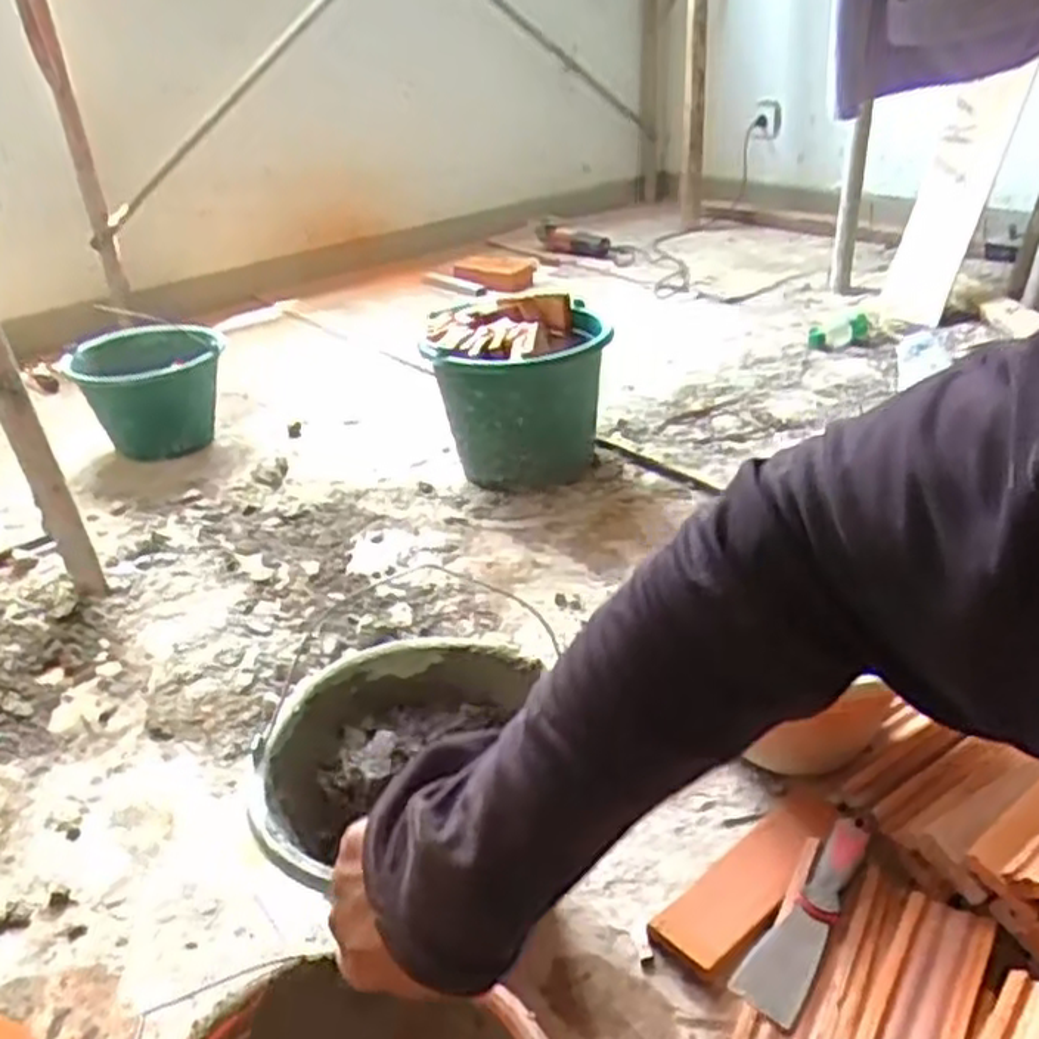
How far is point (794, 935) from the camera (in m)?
0.733
